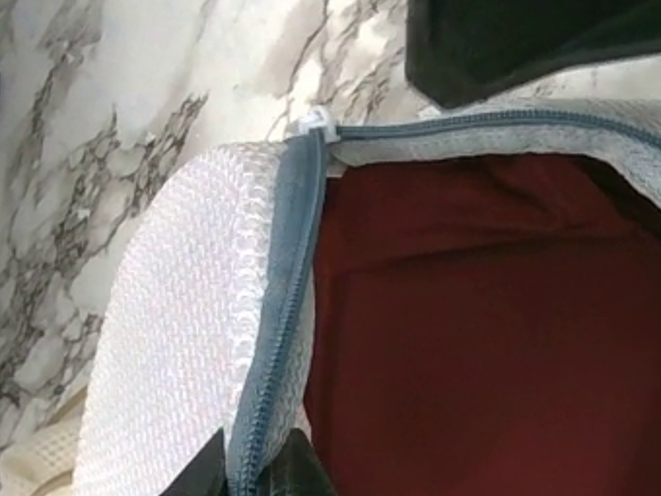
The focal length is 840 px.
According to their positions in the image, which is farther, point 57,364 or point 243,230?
point 57,364

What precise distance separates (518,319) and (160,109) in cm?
26.3

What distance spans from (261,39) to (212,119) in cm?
4.3

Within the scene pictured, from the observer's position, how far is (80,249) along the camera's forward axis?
1.436 ft

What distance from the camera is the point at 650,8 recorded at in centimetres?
12.7

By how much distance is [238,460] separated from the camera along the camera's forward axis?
0.12 m

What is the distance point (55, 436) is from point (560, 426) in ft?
0.86

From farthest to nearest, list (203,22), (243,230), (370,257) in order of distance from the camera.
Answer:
(203,22) → (370,257) → (243,230)

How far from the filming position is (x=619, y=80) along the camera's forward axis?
32.7 cm

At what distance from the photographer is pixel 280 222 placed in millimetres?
139

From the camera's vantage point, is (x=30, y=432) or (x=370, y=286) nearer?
(x=370, y=286)

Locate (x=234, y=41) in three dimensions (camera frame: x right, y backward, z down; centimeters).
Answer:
(-4.6, -41.0, -9.6)

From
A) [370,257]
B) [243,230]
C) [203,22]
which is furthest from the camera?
[203,22]

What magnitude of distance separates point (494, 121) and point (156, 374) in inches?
3.53

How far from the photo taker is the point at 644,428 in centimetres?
20.7

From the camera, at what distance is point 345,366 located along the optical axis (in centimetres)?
21.8

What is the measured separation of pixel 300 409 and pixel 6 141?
1.303ft

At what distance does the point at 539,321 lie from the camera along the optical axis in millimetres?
215

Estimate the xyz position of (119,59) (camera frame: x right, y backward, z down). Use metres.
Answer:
(-0.109, -0.442, -0.096)

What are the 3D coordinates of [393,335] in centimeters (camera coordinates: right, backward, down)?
(1.6, -21.8, 2.3)

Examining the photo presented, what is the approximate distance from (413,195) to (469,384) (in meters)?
0.05

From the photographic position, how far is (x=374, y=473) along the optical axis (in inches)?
8.73
